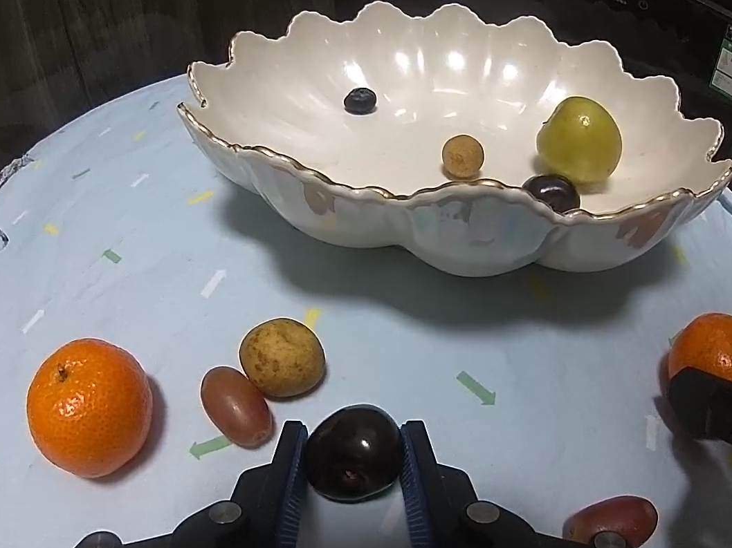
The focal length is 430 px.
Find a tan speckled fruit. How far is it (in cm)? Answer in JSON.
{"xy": [282, 358], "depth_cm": 12.8}
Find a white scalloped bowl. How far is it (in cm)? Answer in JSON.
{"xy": [336, 197], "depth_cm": 11.7}
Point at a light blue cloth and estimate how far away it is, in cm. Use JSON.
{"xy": [133, 247], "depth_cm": 19.1}
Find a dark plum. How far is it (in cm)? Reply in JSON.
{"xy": [355, 452], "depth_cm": 10.5}
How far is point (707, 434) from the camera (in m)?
0.102
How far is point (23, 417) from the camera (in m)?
0.132
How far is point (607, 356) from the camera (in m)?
0.144
